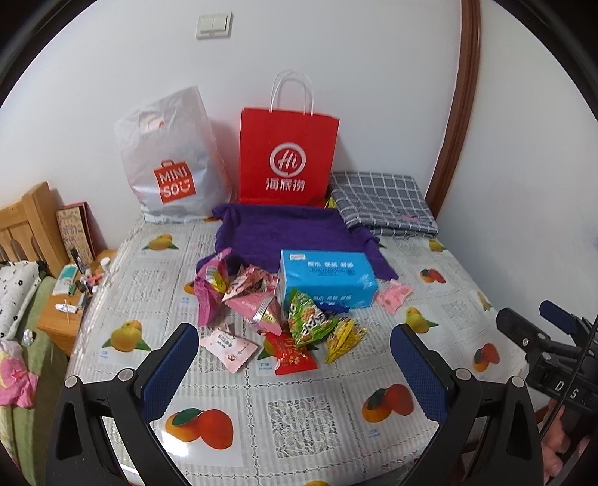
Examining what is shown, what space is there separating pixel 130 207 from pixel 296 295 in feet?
2.160

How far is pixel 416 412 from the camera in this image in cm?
24.0

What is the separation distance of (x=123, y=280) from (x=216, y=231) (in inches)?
9.65

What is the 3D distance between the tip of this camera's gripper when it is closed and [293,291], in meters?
0.185

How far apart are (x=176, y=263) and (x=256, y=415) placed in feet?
1.059

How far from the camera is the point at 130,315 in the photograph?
305 millimetres

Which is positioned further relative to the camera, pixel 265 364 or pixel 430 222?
pixel 430 222

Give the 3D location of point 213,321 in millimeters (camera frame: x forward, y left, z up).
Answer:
(331, 125, -96)

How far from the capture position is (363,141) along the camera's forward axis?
24.49 inches

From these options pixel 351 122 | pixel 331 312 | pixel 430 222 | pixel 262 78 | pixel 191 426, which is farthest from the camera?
pixel 430 222

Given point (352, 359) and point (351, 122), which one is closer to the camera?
point (352, 359)

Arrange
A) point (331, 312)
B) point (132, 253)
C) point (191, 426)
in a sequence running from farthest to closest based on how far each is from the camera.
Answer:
1. point (132, 253)
2. point (331, 312)
3. point (191, 426)

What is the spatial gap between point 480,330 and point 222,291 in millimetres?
511

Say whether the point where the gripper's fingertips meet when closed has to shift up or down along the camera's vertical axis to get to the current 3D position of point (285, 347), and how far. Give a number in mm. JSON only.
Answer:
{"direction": "down", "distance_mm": 81}

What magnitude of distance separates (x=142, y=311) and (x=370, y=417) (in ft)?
1.251

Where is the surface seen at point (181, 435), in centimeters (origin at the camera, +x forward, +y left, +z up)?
(18.6, 13.3, -20.7)

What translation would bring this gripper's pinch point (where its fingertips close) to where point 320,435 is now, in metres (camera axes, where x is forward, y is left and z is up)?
(0.086, -0.031, -0.177)

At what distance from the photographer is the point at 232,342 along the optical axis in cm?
28.6

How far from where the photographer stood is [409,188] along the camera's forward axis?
0.691 m

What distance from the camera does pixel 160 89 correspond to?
40.9 cm

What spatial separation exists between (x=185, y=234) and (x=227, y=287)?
25.5cm

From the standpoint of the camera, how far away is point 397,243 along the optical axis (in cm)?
58.1

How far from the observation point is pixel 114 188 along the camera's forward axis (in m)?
0.550

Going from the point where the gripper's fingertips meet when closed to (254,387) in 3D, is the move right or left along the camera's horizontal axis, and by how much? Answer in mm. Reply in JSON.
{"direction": "left", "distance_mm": 51}

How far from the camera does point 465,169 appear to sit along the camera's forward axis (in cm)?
59.8

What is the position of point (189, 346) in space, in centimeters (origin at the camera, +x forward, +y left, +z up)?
(9.4, 4.9, -4.1)
